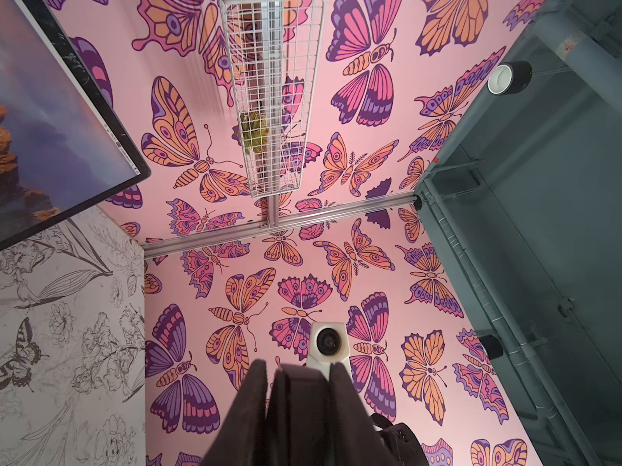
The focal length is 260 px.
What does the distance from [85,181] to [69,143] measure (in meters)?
0.052

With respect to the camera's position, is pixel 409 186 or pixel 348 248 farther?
pixel 409 186

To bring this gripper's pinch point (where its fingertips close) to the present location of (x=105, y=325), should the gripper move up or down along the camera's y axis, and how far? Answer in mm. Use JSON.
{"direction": "down", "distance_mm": 124}

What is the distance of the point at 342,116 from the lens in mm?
597

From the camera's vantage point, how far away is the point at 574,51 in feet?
3.905

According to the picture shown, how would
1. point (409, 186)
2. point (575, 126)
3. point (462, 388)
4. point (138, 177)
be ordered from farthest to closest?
point (575, 126), point (409, 186), point (462, 388), point (138, 177)

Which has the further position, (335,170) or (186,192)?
(335,170)

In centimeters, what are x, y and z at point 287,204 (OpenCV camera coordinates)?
(-7.8, -8.6, 83.9)

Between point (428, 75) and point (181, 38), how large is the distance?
0.492 m

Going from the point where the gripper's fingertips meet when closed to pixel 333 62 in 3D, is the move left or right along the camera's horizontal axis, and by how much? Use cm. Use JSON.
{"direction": "right", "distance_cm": 4.5}

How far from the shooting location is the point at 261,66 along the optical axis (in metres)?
0.411

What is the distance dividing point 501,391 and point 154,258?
106.0 centimetres

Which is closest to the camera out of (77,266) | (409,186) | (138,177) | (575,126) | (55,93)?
(55,93)

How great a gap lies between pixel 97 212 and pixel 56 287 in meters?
0.205

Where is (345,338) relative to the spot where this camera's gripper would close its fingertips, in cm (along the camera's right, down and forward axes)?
(3.4, 3.7, 13.7)

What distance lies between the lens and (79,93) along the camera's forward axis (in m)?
0.227

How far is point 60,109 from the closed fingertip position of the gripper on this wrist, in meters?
0.302

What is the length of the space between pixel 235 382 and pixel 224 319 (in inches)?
6.17

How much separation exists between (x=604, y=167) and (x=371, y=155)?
1860 mm

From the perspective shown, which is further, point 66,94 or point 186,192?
point 186,192

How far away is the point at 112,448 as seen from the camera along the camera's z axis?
46.2 centimetres

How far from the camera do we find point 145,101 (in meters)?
0.427

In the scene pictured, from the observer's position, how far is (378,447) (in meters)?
0.056

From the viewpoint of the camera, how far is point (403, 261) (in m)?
0.885

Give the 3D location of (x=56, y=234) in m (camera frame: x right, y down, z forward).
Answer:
(-0.425, 0.003, 0.417)

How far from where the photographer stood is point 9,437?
289 millimetres

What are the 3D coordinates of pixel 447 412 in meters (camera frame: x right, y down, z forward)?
(0.355, 0.439, 0.709)
